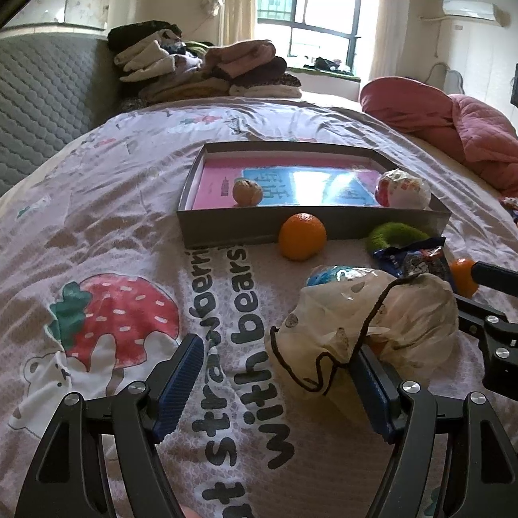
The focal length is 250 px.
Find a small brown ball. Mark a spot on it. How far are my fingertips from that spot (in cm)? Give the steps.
Where the fingertips would meet: at (276, 337), depth ≈ 13.1 cm
Small brown ball: at (247, 191), depth ≈ 23.9 cm
Ahead = object depth − fingertip depth = 23.9 − 13.1 = 10.8 cm
Right of the fingertips ≈ -3.0 cm
Down from the fingertips ≈ -11.7 cm
Distance = √(ahead² + right² + down²) = √(10.8² + (-3.0)² + (-11.7)²) = 16.2 cm
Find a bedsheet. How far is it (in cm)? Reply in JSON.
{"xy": [120, 247], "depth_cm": 20.9}
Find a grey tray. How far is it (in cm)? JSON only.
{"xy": [240, 233], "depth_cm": 21.6}
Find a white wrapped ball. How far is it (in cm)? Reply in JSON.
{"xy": [402, 189], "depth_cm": 23.4}
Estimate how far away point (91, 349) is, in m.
0.130
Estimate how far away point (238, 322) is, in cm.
16.0
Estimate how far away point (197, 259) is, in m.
0.203
